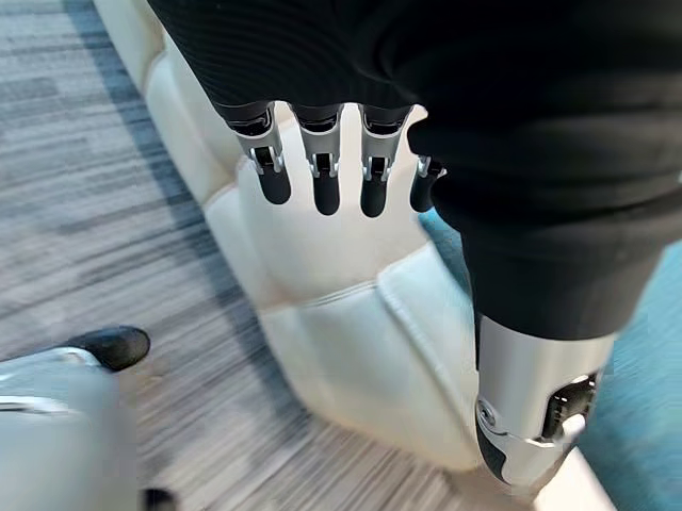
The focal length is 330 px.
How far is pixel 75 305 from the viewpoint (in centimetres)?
50.1

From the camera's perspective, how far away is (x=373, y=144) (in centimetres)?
14.4

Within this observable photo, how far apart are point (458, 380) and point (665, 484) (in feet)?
0.463

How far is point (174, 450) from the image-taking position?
53.6 centimetres

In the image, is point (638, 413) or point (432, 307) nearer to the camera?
point (638, 413)

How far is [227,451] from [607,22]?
68.0 centimetres

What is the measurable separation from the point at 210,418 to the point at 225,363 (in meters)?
0.093

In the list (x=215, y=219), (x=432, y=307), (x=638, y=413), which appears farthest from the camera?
(x=215, y=219)

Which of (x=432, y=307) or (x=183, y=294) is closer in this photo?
(x=432, y=307)

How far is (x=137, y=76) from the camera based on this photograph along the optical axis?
0.451m

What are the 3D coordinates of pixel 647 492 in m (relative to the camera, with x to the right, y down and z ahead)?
(0.197, 0.145, 0.216)

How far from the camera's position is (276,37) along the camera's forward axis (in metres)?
0.064

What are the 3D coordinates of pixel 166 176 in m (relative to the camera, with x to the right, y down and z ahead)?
(-0.328, -0.177, 0.606)

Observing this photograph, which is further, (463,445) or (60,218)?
(60,218)

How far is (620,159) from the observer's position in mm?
43

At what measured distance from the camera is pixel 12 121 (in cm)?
50.3

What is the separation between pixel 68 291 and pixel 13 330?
8.1cm

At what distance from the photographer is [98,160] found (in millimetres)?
554

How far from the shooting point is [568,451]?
0.239 ft

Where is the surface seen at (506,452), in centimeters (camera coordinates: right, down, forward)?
(3.6, 4.1, 7.6)

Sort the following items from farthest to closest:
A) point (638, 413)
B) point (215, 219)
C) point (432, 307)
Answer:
point (215, 219)
point (432, 307)
point (638, 413)

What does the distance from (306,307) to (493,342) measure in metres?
0.349

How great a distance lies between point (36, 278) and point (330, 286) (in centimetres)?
45.2
